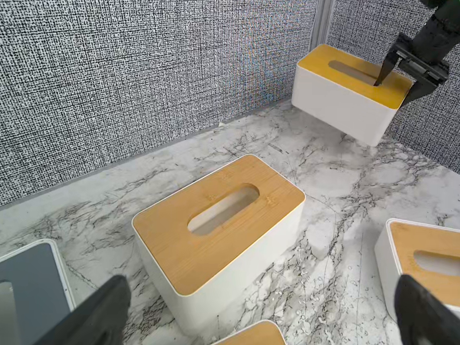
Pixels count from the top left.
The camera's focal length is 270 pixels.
Q: How broad is the bamboo-lidded tissue box? Tell me briefly.
A: Maybe 142 mm.
Q: Tell me the distance from the camera to the bamboo-lidded tissue box. Answer in a sentence.
A: I'd say 500 mm.
Q: What's your best estimate of how long the bamboo-lidded tissue box is? Tell me briefly.
A: Roughly 199 mm at its longest.
